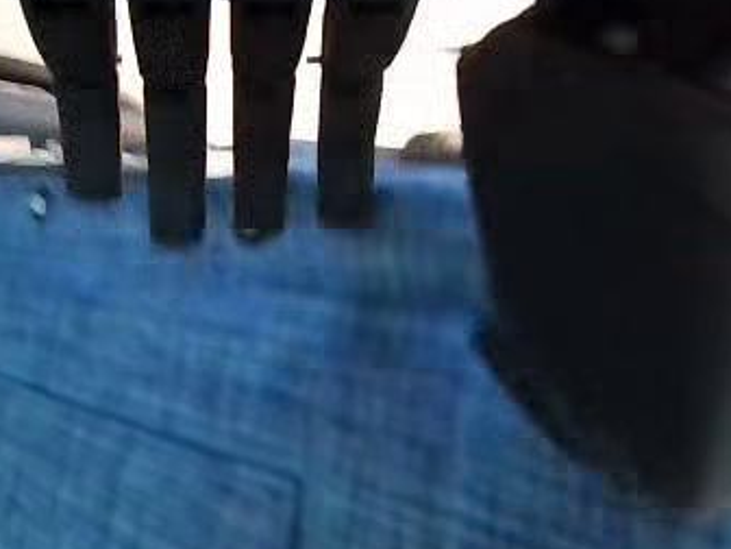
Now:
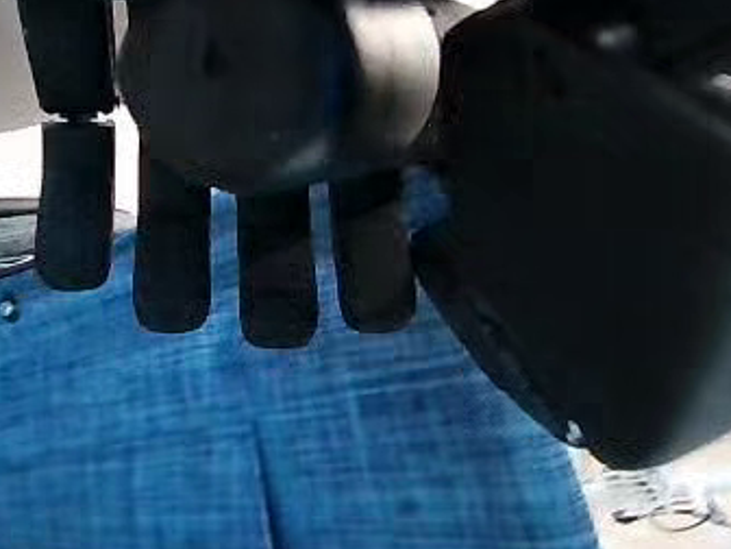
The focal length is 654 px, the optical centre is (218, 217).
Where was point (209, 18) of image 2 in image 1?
moved
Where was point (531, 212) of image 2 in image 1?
on the gripper
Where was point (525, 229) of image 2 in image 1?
on the gripper
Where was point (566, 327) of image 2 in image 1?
on the gripper
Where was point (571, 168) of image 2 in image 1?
on the gripper
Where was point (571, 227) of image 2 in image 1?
on the gripper
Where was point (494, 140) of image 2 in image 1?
on the gripper
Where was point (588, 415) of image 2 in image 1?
on the gripper
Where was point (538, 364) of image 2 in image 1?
on the gripper
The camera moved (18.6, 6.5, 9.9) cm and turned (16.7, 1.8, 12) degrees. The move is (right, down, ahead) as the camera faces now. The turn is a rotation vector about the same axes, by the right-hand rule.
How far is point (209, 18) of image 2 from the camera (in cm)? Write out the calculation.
In image 1: it moved, so can't triangulate
Depth by eye ≈ 7.0 cm
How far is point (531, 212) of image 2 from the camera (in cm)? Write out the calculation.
In image 1: it moves with the camera, so can't triangulate
Depth by eye ≈ 7.1 cm
